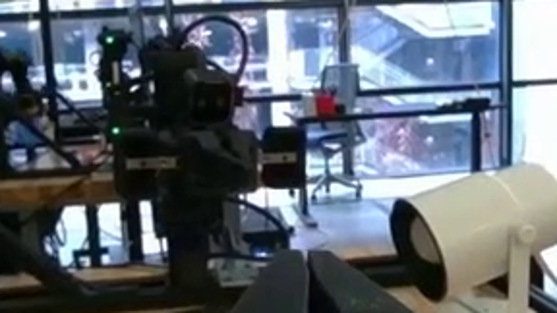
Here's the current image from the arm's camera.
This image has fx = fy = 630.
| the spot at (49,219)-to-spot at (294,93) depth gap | 2.62 m. |
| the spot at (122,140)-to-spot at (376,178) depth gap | 3.91 m. |
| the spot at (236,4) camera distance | 4.22 m. |
